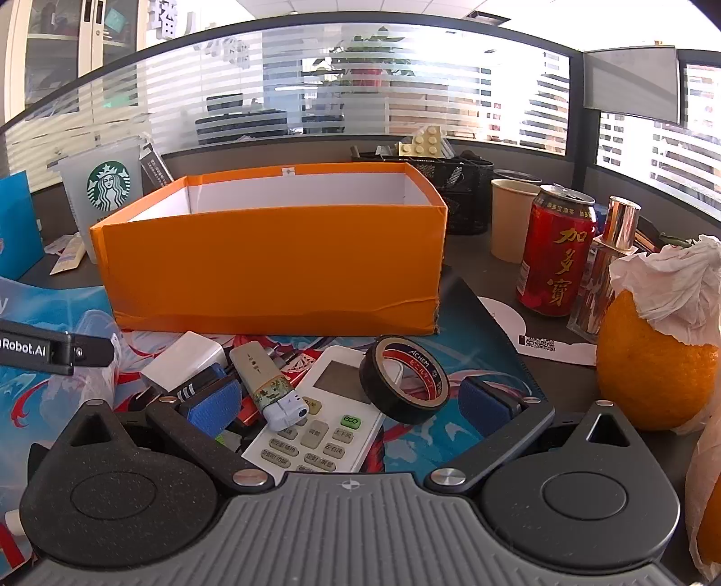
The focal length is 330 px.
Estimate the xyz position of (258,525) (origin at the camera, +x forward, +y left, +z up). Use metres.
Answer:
(0.042, 0.013, -0.034)

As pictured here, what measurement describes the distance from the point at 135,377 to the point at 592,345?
0.373 m

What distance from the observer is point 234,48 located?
0.413 m

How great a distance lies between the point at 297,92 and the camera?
1.506ft

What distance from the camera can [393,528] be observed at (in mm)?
42

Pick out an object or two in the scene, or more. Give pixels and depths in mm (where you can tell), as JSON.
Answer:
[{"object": "black tape roll", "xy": [405, 378]}, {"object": "white charger", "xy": [184, 360], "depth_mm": 203}, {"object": "lighter", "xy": [270, 383], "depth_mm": 181}, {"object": "white remote", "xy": [325, 405], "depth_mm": 178}]

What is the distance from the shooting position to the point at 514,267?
0.364 meters

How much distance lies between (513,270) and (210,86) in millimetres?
540

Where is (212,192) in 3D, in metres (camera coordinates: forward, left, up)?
(0.386, 0.170, 0.135)

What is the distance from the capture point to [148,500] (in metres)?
0.042

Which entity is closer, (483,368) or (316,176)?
(483,368)

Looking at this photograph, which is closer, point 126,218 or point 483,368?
point 483,368

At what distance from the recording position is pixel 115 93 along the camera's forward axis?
434 mm

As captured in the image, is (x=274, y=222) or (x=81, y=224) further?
(x=81, y=224)

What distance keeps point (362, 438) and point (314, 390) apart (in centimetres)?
4.4

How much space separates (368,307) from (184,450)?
0.191m

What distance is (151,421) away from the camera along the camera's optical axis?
2.76 inches

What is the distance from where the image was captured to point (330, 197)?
39.2cm
